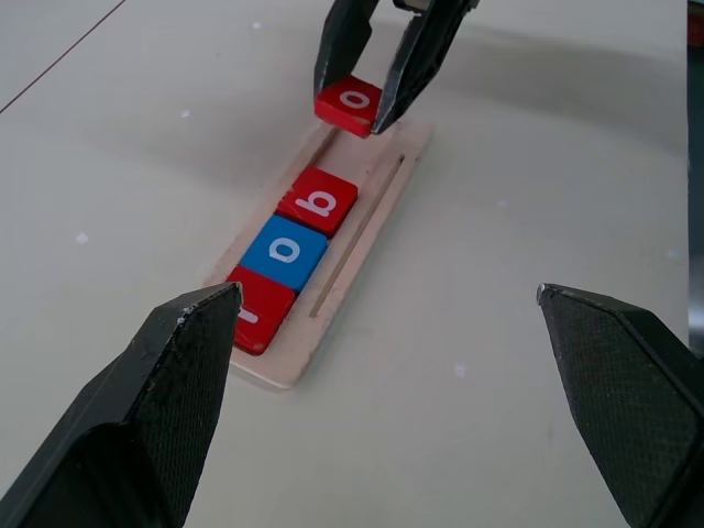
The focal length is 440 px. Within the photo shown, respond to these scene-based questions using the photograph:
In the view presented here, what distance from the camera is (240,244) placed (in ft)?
0.68

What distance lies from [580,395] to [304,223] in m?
0.15

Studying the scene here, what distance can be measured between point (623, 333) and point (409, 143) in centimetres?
18.8

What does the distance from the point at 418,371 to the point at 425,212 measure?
0.272 ft

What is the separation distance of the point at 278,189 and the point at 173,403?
6.61 inches

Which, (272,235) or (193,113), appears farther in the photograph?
(193,113)

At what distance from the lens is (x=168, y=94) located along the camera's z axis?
256mm

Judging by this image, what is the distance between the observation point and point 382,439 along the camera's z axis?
0.17 m

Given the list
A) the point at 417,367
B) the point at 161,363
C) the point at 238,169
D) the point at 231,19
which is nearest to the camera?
the point at 161,363

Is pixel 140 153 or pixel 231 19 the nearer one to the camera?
pixel 140 153

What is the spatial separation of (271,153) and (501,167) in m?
0.13

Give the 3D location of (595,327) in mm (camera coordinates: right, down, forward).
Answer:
(46, 11, 81)

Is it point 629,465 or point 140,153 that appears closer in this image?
point 629,465

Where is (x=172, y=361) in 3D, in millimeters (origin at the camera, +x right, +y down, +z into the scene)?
(-28, 15, 67)

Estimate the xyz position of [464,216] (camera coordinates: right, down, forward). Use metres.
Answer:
(0.058, -0.026, 0.223)

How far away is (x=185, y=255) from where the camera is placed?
206mm

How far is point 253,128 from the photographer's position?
0.25 m

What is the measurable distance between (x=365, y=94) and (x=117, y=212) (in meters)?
0.14

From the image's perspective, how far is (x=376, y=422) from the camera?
17.2 cm

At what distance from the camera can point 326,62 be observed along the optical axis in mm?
203

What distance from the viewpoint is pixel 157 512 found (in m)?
0.06

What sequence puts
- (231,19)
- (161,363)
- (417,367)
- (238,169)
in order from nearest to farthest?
(161,363)
(417,367)
(238,169)
(231,19)

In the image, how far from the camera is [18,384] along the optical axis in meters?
0.17
